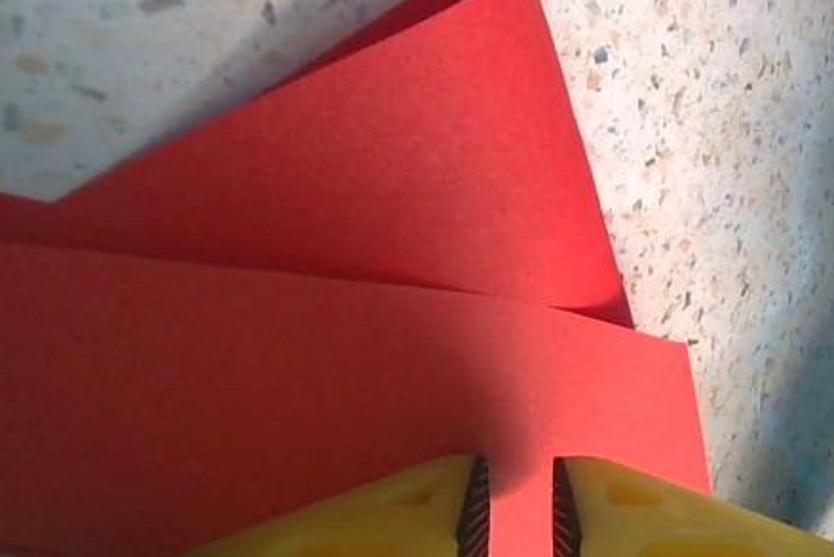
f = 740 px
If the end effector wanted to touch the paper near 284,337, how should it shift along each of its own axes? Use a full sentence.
Your fingertips get to the paper near 284,337 if you move the hand 2.2 cm left, 3.1 cm up and 1.1 cm back.

